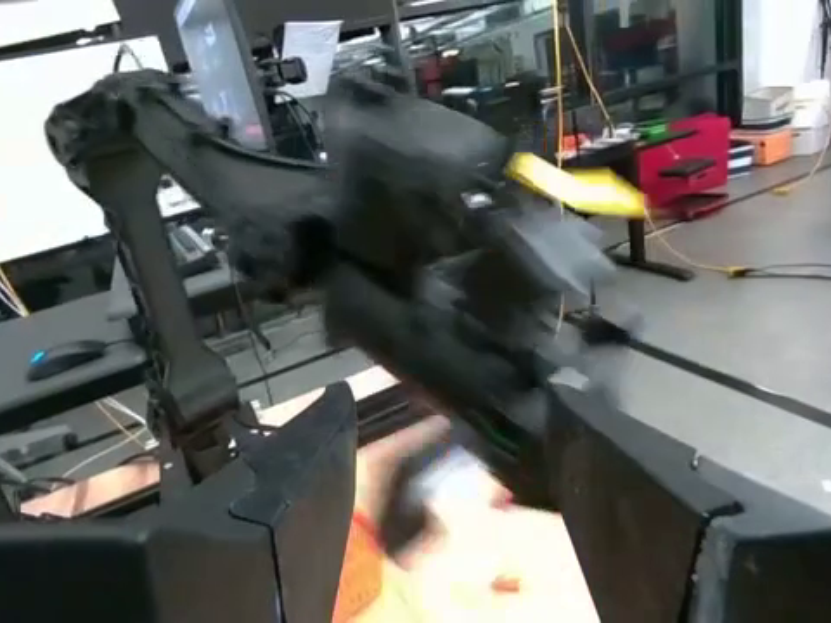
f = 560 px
Input: Lateral shift needed to align the end effector with the orange basket located at (362, 570)? (Unit: m)
Output: 0.044 left
Input: Depth to the orange basket located at (362, 570), please. (Unit: m)
Output: 0.430
Input: Up or down, in the image from the gripper's camera, to point the fingers at the orange basket located at (362, 570)?
Output: down
